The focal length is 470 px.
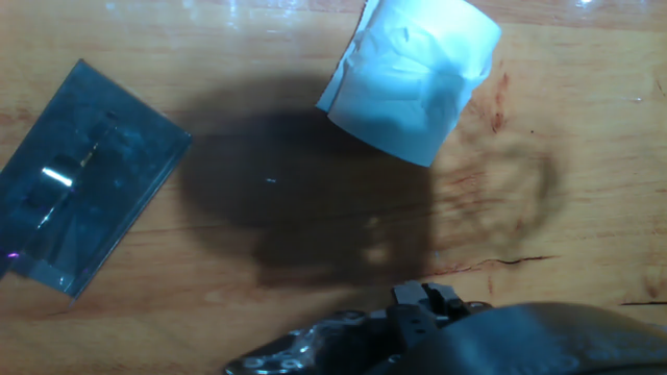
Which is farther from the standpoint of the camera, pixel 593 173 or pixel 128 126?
pixel 593 173

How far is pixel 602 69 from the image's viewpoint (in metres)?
0.416

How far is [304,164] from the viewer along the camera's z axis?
40.7 cm

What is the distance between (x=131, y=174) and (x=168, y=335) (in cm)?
15.9

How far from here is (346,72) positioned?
0.342 meters

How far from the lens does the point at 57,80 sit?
0.359m

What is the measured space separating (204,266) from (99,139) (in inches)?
5.43

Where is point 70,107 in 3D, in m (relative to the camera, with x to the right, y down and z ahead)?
(-0.208, -0.064, 0.366)

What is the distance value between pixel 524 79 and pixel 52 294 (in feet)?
1.481

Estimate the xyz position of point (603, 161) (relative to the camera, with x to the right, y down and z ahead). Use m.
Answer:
(0.248, -0.027, 0.447)

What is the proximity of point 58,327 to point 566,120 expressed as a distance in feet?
1.618

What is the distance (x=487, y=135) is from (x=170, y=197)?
0.922 ft

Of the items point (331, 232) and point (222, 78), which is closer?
point (222, 78)

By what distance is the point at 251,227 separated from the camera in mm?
419

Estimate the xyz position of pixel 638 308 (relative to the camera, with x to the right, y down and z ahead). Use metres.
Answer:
(0.321, 0.127, 0.510)

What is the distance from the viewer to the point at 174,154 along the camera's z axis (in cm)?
38.9

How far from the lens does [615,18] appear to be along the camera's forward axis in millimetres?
403

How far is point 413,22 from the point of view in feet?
0.988

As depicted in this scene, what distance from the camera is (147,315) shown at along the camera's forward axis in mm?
433

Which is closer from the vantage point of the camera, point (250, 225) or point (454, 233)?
point (250, 225)

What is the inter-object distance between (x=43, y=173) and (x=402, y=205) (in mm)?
301
